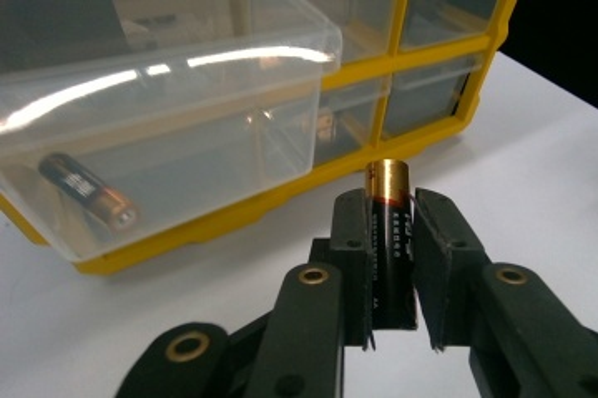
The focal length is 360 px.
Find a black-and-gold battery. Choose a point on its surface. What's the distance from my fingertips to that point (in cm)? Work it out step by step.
Where the fingertips would meet: at (383, 223), depth ≈ 11.4 cm
Black-and-gold battery: at (98, 198), depth ≈ 12.8 cm
Forward = object depth − fingertip depth = 12.8 − 11.4 = 1.4 cm
Right of the fingertips ≈ -10.0 cm
Down from the fingertips ≈ -0.8 cm
Distance = √(forward² + right² + down²) = √(1.4² + (-10.0)² + (-0.8)²) = 10.1 cm
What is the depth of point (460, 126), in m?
0.410
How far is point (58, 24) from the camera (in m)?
0.147
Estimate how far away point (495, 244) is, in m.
0.327
